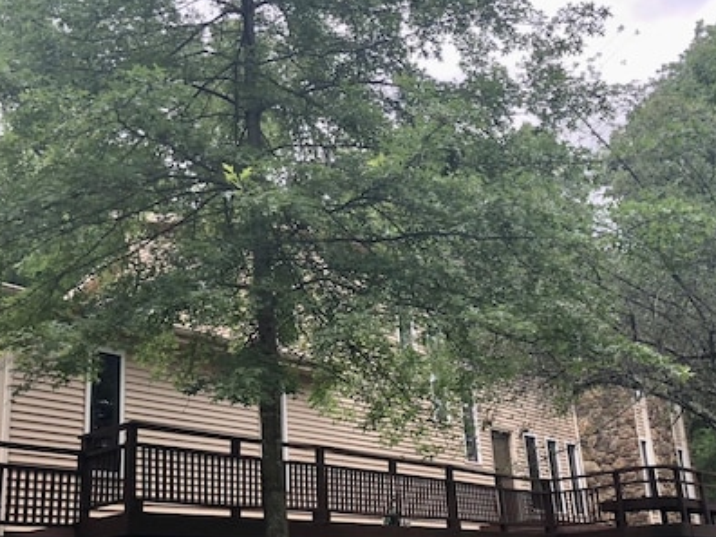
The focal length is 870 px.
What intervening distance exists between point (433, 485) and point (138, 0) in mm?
8680

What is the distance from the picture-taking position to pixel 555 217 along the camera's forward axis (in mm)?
7079

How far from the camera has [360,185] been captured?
6.98 meters

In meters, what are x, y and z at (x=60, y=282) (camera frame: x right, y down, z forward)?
(-2.69, 0.13, 7.97)

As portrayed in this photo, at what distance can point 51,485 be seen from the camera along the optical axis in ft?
33.2

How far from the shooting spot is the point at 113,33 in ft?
26.0

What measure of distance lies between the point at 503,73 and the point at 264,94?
233cm

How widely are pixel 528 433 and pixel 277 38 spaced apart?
14379 mm

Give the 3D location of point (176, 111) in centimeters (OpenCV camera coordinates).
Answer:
(-149, -129, 729)

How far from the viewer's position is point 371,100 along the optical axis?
28.2 feet

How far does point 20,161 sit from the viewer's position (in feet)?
24.3

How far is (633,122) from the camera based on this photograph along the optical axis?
49.0 ft

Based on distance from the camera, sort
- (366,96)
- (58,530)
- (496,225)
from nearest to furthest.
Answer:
1. (496,225)
2. (366,96)
3. (58,530)

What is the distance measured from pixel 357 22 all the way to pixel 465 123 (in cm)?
182

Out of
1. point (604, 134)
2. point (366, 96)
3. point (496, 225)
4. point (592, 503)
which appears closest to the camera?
point (496, 225)

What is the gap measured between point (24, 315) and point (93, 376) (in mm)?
950

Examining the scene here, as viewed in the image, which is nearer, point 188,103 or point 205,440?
point 188,103

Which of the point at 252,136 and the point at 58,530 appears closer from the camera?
the point at 252,136

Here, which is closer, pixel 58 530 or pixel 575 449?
pixel 58 530

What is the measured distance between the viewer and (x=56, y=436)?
11530 mm

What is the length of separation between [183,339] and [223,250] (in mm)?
2347

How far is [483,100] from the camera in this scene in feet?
27.3

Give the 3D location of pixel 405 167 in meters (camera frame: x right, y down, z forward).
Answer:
(0.37, -0.78, 6.77)
